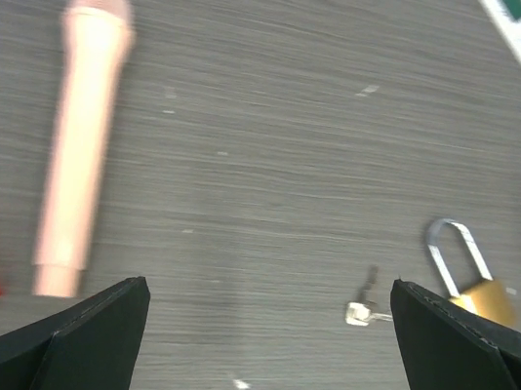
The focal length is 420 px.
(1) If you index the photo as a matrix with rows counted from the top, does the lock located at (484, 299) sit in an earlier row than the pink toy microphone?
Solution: no
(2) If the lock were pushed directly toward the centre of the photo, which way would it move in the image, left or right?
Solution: left
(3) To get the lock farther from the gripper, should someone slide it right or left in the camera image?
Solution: right
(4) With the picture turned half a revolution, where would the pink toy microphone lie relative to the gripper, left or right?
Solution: right
